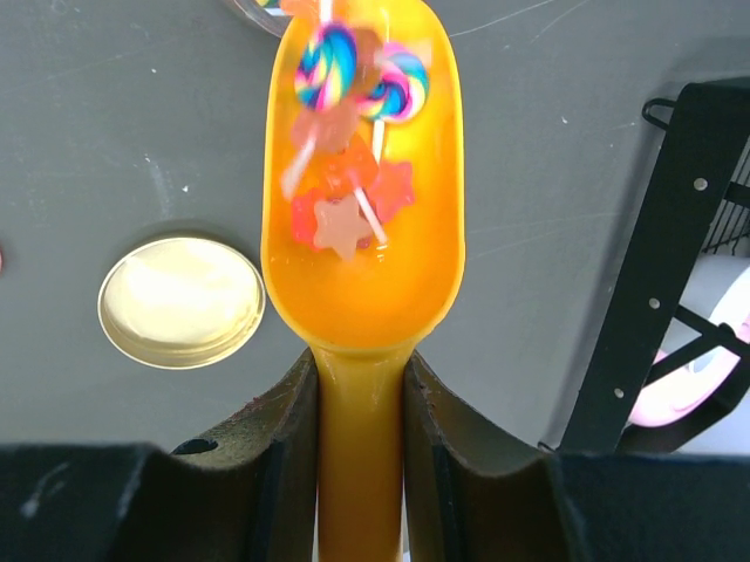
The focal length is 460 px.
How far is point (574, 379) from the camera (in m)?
0.479
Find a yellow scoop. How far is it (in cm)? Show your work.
Location: (363, 310)
Edges: (266, 281), (459, 281)
Apparent size = 459 - 266 = 193 px
Physical size ≈ 5.0 cm
Depth = focal length × physical size / apparent size = 460 × 5.0 / 193 = 11.9 cm
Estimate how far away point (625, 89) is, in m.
0.308
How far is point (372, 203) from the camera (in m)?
0.124
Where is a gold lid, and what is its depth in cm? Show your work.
Location: (183, 299)
Edges: (99, 302), (264, 302)
Apparent size = 264 - 99 = 165 px
Physical size ≈ 8.7 cm
Depth = focal length × physical size / apparent size = 460 × 8.7 / 165 = 24.3 cm
